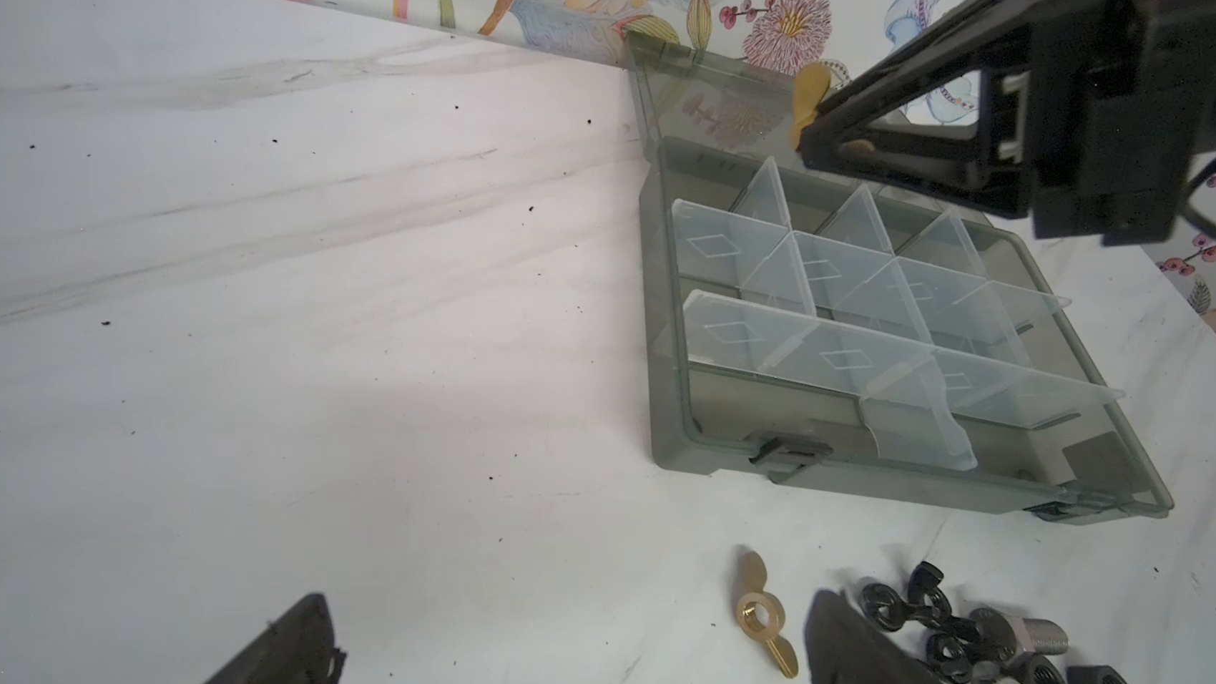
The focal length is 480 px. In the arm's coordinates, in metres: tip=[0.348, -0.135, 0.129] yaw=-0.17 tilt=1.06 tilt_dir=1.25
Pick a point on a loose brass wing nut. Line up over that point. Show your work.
Loose brass wing nut: at (758, 609)
Spot straight below the gripper: (495, 648)
Offset right in the image ≈ 0.121 m
Offset up in the image ≈ 0.016 m
Image right, in the arm's axes = (cos(yaw), sin(yaw)) = (cos(-0.17), sin(-0.17)) = (0.986, -0.169)
Image up, in the arm's axes = (-sin(yaw), cos(yaw)) = (0.169, 0.986)
Move = offset right * image right + offset up * image up = 0.121 * (0.986, -0.169) + 0.016 * (0.169, 0.986) = (0.122, -0.005) m
New position = tip + move = (0.348, -0.135) + (0.122, -0.005) = (0.470, -0.140) m
Length of the move = sqrt(0.122^2 + (-0.005)^2) = 0.122 m
Lined up to begin with (within 0.02 m)? 0.122 >= 0.02, so no
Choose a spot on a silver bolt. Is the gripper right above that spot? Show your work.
Silver bolt: at (1030, 632)
Spot straight below the gripper: (495, 648)
Offset right in the image ≈ 0.261 m
Offset up in the image ≈ 0.008 m
Image right, in the arm's axes = (cos(yaw), sin(yaw)) = (cos(-0.17), sin(-0.17)) = (0.986, -0.169)
Image up, in the arm's axes = (-sin(yaw), cos(yaw)) = (0.169, 0.986)
Move = offset right * image right + offset up * image up = 0.261 * (0.986, -0.169) + 0.008 * (0.169, 0.986) = (0.259, -0.036) m
New position = tip + move = (0.348, -0.135) + (0.259, -0.036) = (0.607, -0.171) m
Length of the move = sqrt(0.259^2 + (-0.036)^2) = 0.261 m
Lined up (within 0.02 m)? 0.261 >= 0.02, so no
